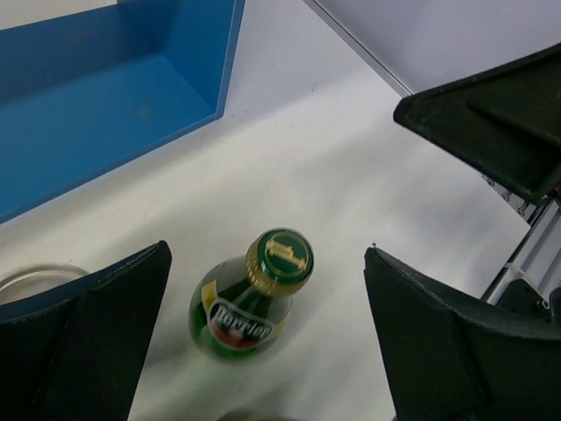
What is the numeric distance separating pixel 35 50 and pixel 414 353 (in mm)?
448

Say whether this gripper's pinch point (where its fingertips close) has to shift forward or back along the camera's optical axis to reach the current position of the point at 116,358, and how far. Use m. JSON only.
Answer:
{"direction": "back", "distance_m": 0.046}

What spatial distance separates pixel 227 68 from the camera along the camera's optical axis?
0.337 meters

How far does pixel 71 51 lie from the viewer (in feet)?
1.215

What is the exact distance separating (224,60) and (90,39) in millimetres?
179

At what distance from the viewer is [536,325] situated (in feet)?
0.224

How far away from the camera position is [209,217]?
0.341 m

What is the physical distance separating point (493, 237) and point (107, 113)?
19.02 inches

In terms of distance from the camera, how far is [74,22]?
388 millimetres

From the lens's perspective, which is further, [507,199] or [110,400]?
[507,199]

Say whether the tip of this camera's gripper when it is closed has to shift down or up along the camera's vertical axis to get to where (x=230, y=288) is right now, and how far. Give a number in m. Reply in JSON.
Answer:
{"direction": "down", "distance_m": 0.022}

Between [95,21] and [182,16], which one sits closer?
[182,16]

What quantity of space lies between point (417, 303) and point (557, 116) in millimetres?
109

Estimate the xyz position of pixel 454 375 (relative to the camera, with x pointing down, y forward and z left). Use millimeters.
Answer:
(35, 73, -37)

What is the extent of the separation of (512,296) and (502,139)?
1.037 ft

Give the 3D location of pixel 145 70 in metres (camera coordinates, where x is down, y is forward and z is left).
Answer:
(-0.161, 0.387, 0.152)

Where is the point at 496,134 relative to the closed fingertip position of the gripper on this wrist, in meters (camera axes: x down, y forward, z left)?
(-0.053, 0.004, -0.104)

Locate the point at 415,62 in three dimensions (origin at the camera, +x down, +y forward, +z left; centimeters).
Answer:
(-24.7, 56.0, -22.5)

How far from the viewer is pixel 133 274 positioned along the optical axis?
0.375 ft

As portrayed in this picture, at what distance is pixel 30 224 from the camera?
292 mm

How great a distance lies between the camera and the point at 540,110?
0.464 ft

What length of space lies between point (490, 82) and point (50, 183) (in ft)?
1.104

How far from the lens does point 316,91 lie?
46.6 cm

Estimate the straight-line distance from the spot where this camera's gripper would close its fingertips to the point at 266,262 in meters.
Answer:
0.011

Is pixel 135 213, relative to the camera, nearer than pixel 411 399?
No

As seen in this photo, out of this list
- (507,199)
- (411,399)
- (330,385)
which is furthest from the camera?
(507,199)

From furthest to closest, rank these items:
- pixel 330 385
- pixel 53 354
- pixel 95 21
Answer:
pixel 95 21, pixel 330 385, pixel 53 354
